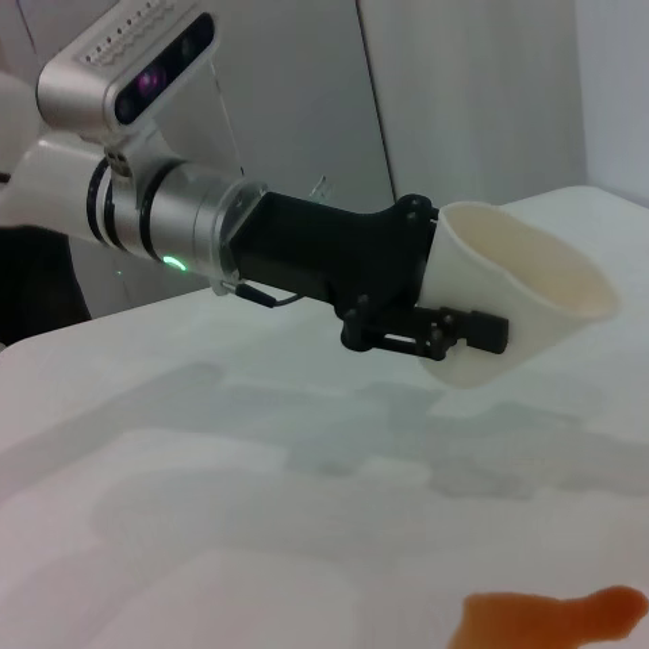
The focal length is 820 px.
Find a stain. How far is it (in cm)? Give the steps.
Location: (552, 619)
Edges: (459, 624), (645, 614)
Apparent size = √((645 - 459)² + (624 - 614)²) = 186 px
Actual size ≈ 8.1 cm
Distance = focal length · actual size / apparent size = 820 · 8.1 / 186 = 35.7 cm
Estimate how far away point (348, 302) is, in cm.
39.5
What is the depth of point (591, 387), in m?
0.523
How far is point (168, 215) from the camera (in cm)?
39.9
